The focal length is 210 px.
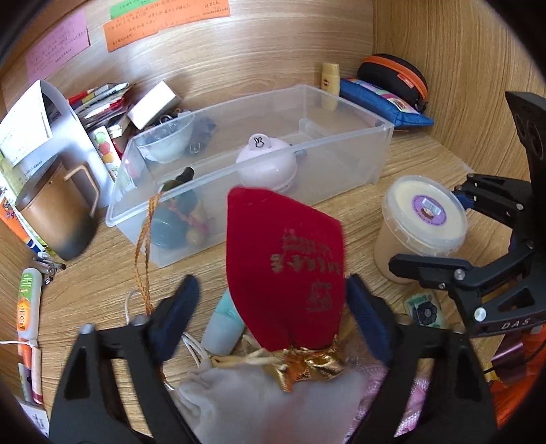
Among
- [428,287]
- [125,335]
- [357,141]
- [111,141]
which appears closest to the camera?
[125,335]

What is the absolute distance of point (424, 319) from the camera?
0.112 metres

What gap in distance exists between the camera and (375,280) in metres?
0.153

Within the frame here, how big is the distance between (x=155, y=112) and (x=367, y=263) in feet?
1.041

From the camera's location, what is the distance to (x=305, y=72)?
34.4cm

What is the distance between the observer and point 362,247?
0.572ft

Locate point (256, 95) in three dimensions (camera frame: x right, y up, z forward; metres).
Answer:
(-0.023, 0.168, 0.246)

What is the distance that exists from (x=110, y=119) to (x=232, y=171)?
0.751 ft

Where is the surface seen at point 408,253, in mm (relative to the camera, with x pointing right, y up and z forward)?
(88, -21, 116)

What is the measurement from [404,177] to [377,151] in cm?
6.3

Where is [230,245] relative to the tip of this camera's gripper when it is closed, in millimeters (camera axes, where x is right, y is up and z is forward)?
(-15, 26, -58)

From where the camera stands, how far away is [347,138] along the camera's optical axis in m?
0.157

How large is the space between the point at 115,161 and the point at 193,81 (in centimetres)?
18.7

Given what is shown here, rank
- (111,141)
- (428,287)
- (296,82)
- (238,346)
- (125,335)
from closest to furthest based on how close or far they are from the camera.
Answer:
(125,335) → (428,287) → (238,346) → (111,141) → (296,82)

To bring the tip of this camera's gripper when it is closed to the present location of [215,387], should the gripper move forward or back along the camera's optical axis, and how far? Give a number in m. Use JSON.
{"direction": "back", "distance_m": 0.053}

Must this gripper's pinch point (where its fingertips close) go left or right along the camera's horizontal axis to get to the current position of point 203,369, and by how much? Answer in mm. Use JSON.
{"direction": "left", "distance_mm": 40}

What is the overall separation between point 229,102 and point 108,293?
0.867ft

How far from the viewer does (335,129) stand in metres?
0.250

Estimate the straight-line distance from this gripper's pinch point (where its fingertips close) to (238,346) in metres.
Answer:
0.058

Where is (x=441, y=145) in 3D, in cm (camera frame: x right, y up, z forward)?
(33.2, 15.0, 29.6)

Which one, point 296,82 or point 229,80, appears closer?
point 229,80

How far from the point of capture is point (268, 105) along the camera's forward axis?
264mm

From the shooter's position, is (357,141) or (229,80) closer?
(357,141)

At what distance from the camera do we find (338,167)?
7.18 inches

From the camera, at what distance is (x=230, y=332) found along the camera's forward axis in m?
0.125

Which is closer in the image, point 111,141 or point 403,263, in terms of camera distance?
point 403,263

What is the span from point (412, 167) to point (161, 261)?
13.00 inches
